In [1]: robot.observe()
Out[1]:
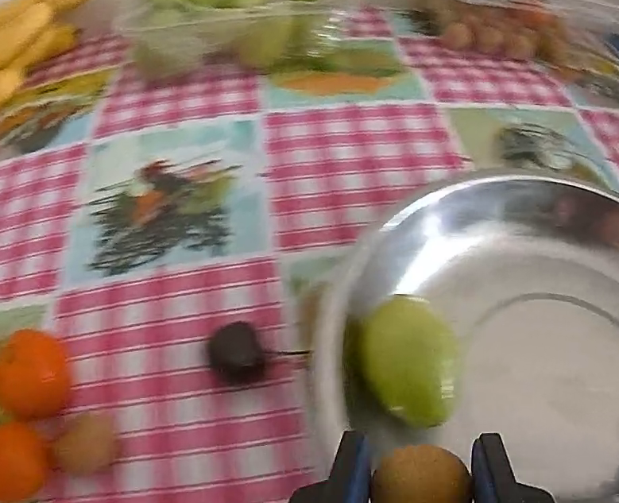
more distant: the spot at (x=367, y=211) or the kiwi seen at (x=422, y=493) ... the spot at (x=367, y=211)
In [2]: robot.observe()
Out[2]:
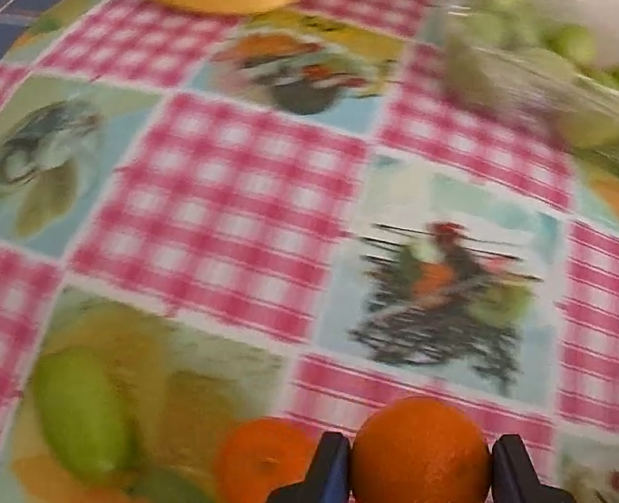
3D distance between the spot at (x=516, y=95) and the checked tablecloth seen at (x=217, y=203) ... 182 millimeters
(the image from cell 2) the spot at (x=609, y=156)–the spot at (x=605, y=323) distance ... 123 millimeters
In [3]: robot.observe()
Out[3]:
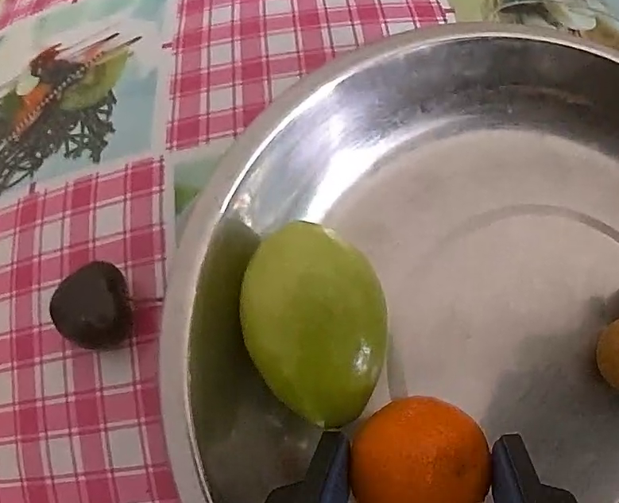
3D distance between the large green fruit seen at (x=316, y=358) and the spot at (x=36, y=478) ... 112 millimeters
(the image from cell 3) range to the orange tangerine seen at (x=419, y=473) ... 99 millimeters
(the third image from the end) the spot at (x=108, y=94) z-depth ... 355 millimeters
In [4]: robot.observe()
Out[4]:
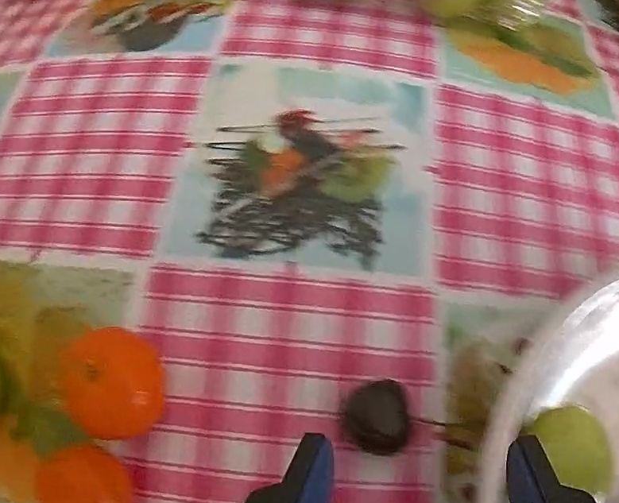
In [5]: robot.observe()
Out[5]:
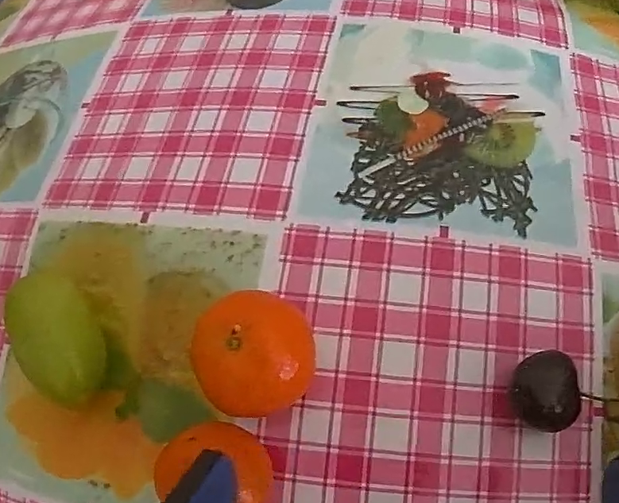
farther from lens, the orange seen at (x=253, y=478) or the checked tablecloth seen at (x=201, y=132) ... the checked tablecloth
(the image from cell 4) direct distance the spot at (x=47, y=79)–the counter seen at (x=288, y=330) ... 216 millimeters
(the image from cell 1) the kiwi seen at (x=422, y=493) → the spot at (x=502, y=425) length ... 105 millimeters
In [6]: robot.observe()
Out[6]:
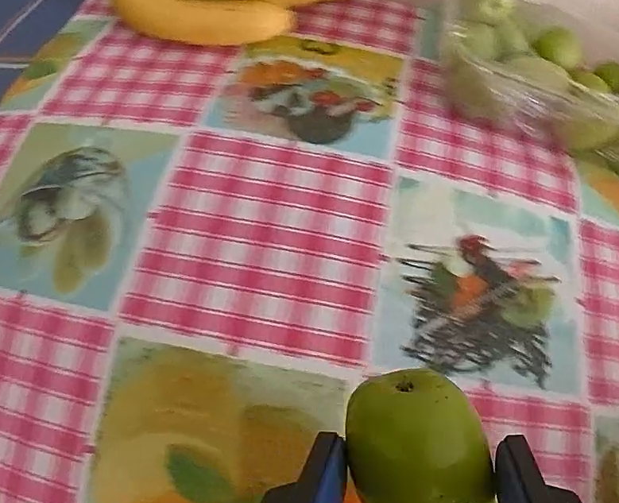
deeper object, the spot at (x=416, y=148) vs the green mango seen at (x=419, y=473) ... the spot at (x=416, y=148)
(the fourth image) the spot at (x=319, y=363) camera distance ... 186 millimeters
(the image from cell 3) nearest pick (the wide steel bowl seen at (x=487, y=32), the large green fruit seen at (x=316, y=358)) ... the large green fruit
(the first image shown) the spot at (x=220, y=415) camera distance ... 195 millimeters
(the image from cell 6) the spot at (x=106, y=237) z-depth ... 249 millimeters
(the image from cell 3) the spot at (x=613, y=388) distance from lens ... 134 millimeters
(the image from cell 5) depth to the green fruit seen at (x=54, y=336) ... 151 millimeters
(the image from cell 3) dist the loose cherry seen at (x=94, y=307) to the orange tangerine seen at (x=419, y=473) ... 105 millimeters
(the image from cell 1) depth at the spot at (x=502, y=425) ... 187 millimeters
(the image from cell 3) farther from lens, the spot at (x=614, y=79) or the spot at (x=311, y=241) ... the spot at (x=614, y=79)
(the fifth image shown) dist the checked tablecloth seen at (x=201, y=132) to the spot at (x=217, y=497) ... 163 millimeters
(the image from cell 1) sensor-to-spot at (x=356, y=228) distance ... 260 millimeters
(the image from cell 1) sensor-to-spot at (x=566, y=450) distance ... 177 millimeters
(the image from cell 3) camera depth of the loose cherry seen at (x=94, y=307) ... 139 millimeters
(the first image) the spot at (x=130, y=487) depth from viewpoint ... 175 millimeters
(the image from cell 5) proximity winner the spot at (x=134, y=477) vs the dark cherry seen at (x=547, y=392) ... the dark cherry seen at (x=547, y=392)
